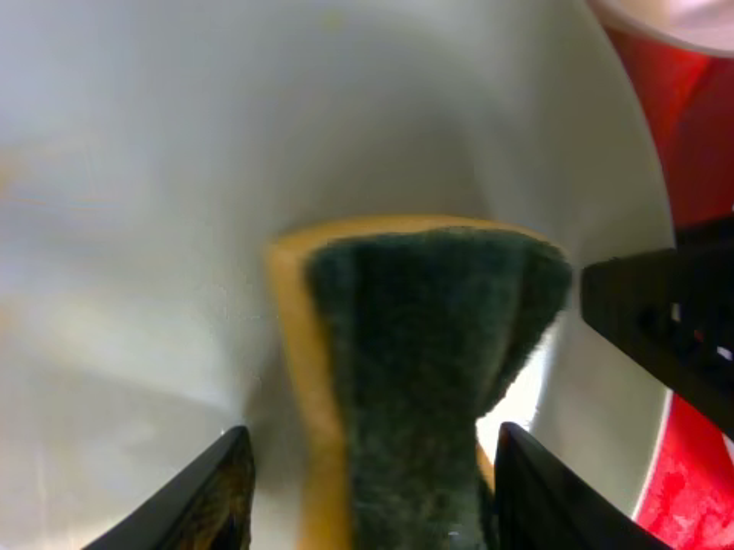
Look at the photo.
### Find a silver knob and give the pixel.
silver knob not found

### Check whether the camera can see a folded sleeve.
no

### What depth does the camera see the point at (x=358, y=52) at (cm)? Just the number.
10.0

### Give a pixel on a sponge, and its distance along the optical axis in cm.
(x=421, y=352), 7.7cm

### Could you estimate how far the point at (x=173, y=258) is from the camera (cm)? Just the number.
9.2

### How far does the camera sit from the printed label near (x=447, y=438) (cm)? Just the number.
not visible

